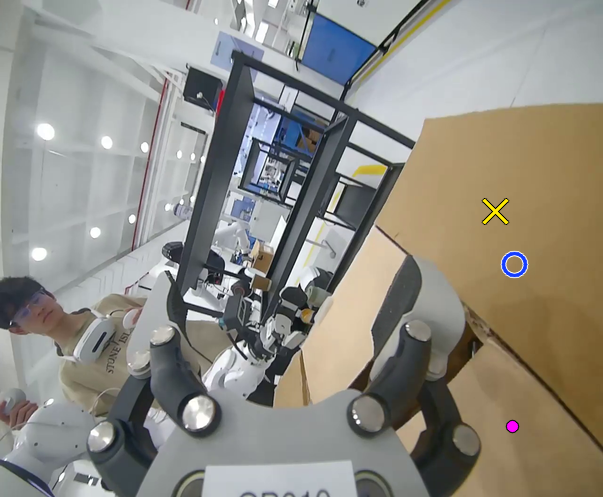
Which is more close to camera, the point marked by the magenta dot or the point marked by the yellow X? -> point marked by the magenta dot
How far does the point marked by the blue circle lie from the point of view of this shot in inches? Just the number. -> 4
